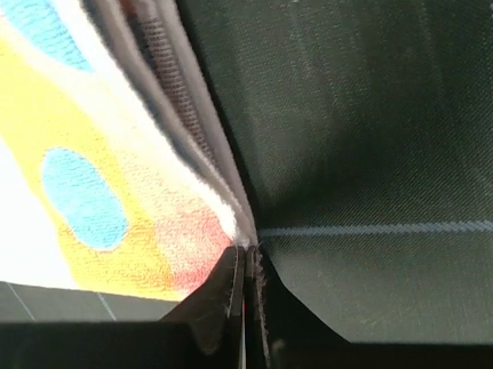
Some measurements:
Prompt: how much left or right till im lined up with the towel seen at (57, 142)
Spell it out.
Response: left by seven centimetres

Prompt: how far in front of the tool tip is the towel seen at (57, 142), along the approach
Spell it out.
Response: four centimetres

